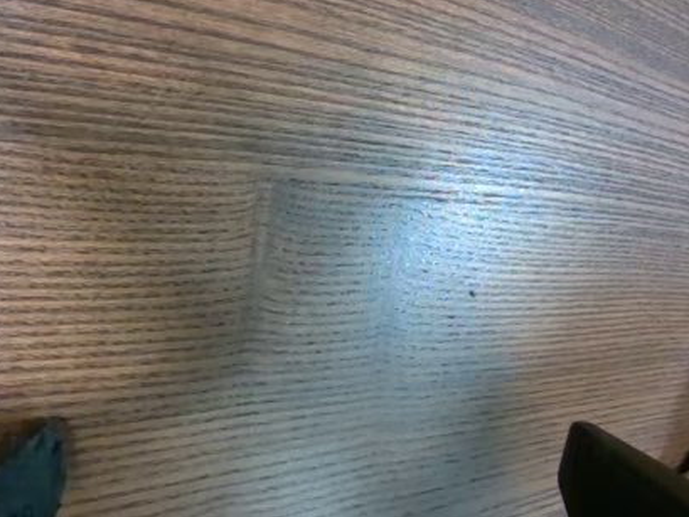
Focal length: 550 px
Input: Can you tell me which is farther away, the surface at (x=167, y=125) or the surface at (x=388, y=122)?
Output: the surface at (x=388, y=122)
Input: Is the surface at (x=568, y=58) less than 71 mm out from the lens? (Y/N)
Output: N
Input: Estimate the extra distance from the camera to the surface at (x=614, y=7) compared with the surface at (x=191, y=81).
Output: 63 mm
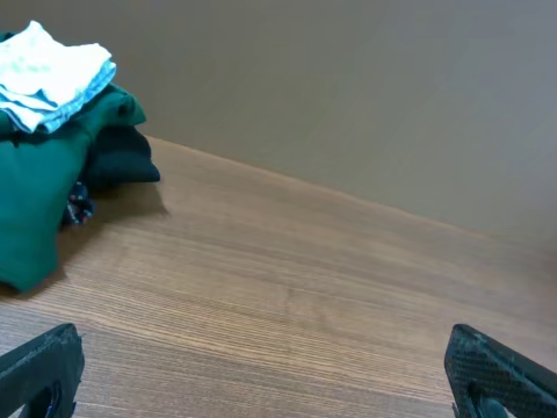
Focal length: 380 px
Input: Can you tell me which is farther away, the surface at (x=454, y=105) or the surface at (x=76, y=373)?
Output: the surface at (x=454, y=105)
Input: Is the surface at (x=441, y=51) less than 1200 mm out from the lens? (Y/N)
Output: Y
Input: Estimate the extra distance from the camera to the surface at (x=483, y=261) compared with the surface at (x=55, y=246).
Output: 297 mm
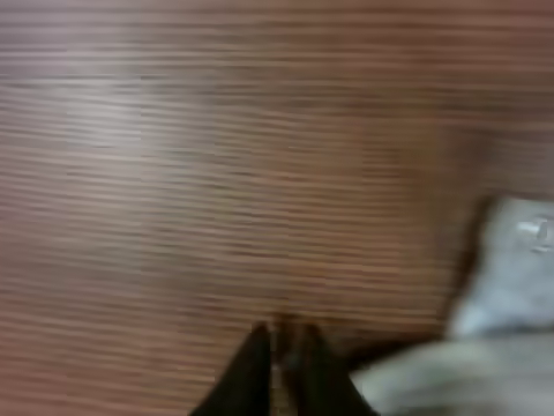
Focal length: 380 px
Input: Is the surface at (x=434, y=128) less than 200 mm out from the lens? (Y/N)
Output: Y
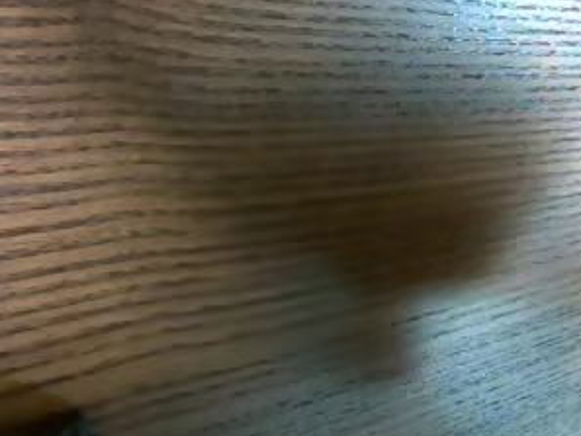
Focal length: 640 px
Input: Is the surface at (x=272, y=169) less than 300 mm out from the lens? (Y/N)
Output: Y
